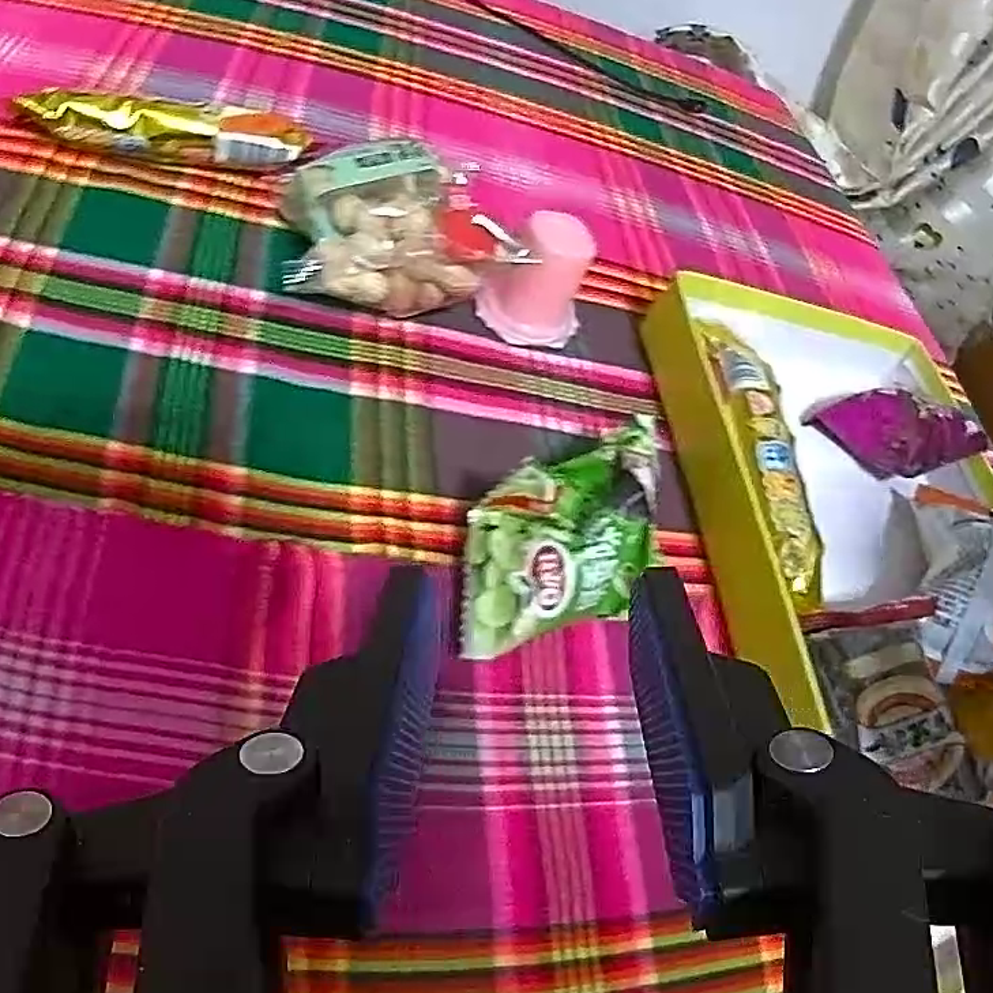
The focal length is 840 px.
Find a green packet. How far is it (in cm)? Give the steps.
Location: (557, 550)
Edges: (469, 532), (651, 543)
Span in the image = sqrt((651 - 469)**2 + (543 - 532)**2) = 182 px
Physical span ~ 5.1 cm
Depth = focal length * physical span / span in the image = 840 * 5.1 / 182 = 23.5 cm
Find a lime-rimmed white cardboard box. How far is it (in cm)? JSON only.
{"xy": [822, 354], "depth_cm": 38.0}
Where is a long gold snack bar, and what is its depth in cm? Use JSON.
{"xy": [140, 127], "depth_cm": 28.4}
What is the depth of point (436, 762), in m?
0.198
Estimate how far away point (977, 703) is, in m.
0.250
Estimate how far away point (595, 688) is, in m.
0.230
